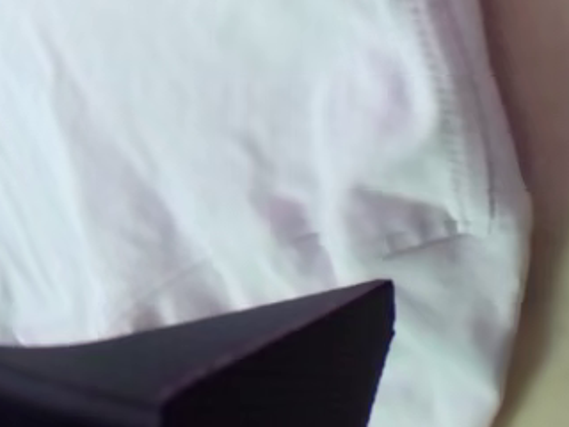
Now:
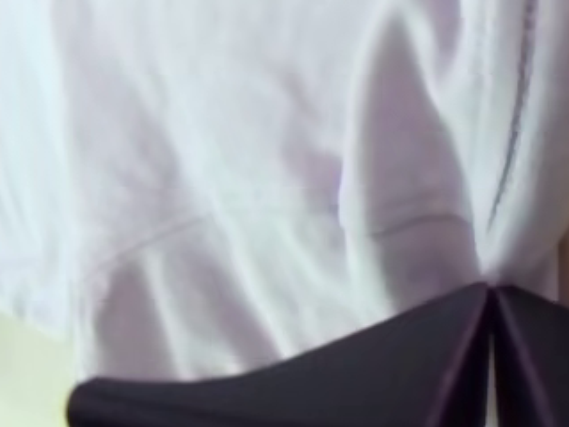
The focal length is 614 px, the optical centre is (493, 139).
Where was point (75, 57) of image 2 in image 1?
[78, 142]
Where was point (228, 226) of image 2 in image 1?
[223, 266]
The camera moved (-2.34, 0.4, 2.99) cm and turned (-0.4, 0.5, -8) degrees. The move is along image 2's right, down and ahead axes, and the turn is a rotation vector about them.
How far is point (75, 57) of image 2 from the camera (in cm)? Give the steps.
Match in image 1: (78, 142)
Lens distortion: too large to triangulate
Estimated depth ≈ 16.3 cm
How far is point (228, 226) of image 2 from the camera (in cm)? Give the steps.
Match in image 1: (223, 266)
Lens distortion: too large to triangulate
Estimated depth ≈ 15.4 cm
